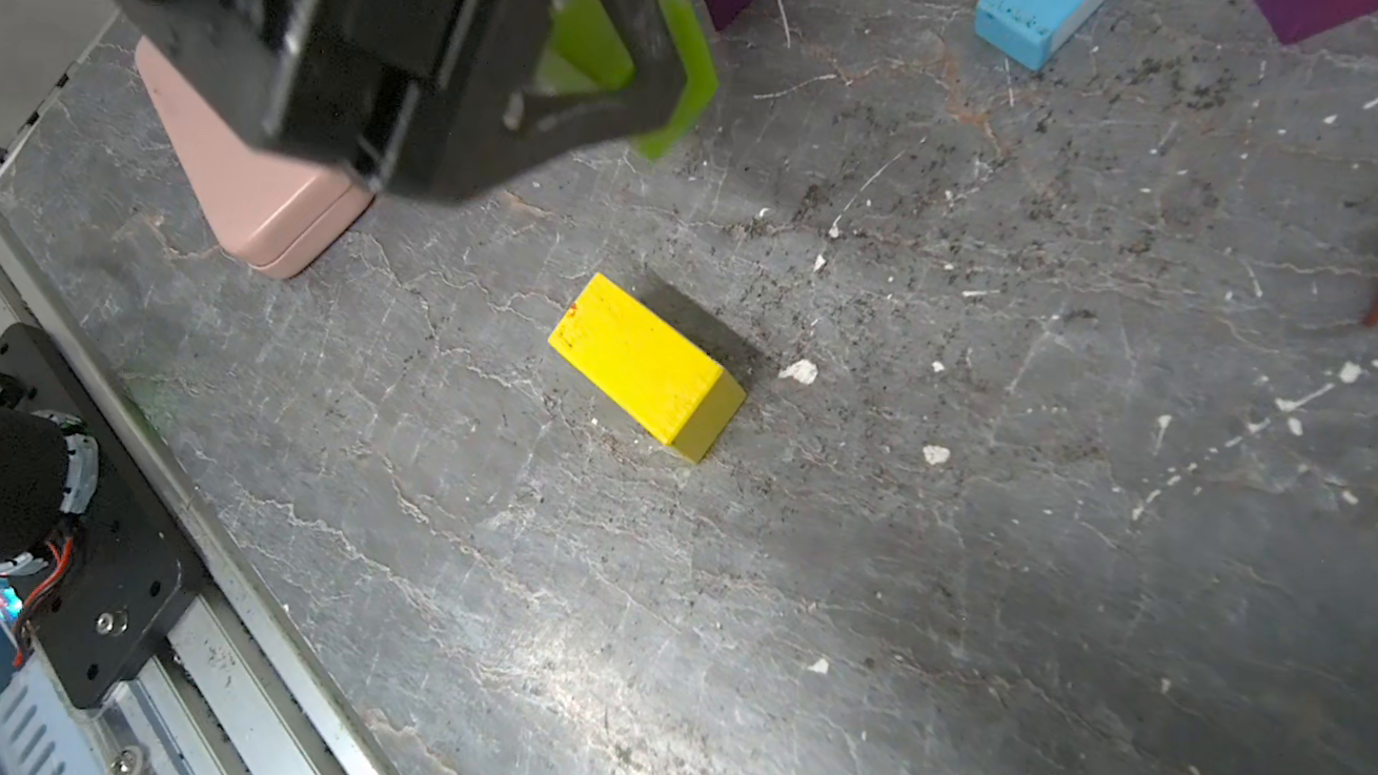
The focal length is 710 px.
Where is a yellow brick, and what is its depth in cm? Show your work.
Pixel: (671, 386)
Opposite edges: (619, 404), (676, 332)
Apparent size = √((676 - 619)² + (404 - 332)²) = 92 px
Actual size ≈ 2.8 cm
Distance from the camera = focal length × actual size / apparent size = 710 × 2.8 / 92 = 21.6 cm
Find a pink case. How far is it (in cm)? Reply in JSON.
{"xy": [278, 206], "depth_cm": 29.9}
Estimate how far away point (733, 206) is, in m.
0.27
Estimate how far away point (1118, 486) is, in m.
0.21
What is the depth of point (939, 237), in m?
0.24
